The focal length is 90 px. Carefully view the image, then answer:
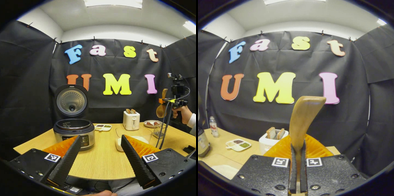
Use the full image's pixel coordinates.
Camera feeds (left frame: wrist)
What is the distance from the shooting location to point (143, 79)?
1.018 metres

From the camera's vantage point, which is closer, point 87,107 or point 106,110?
point 87,107

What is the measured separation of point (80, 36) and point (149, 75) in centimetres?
137.3

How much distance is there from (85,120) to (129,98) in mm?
700

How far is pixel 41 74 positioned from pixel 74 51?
2.028 feet

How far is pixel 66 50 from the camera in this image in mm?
1117

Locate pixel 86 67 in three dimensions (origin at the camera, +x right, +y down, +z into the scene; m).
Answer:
(-0.157, -0.455, 1.091)

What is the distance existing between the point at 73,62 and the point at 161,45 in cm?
158.9

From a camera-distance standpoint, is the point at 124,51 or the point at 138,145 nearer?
the point at 138,145

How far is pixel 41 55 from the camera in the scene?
87.1 centimetres

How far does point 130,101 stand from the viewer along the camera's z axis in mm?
1017

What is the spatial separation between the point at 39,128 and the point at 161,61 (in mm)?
2030

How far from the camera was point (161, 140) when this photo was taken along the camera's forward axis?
39.5cm

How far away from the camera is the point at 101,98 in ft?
3.429

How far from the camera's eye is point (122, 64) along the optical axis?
1061 mm

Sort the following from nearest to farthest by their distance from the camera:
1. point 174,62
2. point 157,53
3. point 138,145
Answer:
point 138,145
point 174,62
point 157,53

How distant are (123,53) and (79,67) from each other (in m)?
0.680

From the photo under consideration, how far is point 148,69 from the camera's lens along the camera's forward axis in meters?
1.017

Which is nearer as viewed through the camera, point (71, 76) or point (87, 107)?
point (87, 107)

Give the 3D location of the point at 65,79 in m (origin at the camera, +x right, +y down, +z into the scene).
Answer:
(-0.439, -0.284, 1.092)

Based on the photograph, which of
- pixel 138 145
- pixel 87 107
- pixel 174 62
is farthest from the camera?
pixel 174 62

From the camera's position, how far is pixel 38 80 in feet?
2.887

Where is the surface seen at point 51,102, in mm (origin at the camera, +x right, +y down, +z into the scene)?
(-627, 67, 1056)
